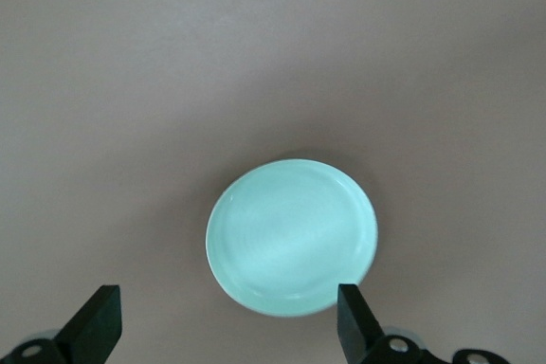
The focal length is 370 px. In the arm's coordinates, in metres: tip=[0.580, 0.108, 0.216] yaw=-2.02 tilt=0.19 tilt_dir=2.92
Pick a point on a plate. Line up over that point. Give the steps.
Plate: at (291, 232)
Going straight down, the gripper lands at: (233, 155)
Error right in the picture: about 0.061 m
Error up in the picture: about -0.089 m
Picture right, in the arm's axes = (cos(yaw), sin(yaw)) = (cos(-2.02), sin(-2.02)) = (-0.434, -0.901)
Picture up, in the arm's axes = (-sin(yaw), cos(yaw)) = (0.901, -0.434)
Move = error right * picture right + error up * picture up = 0.061 * (-0.434, -0.901) + (-0.089) * (0.901, -0.434) = (-0.107, -0.016) m
Goal = tip + move = (0.580, 0.108) + (-0.107, -0.016) = (0.473, 0.092) m
Distance to move = sqrt((-0.107)^2 + (-0.016)^2) = 0.108 m
Lined up before moving (within 0.02 m)? 0.108 >= 0.02, so no
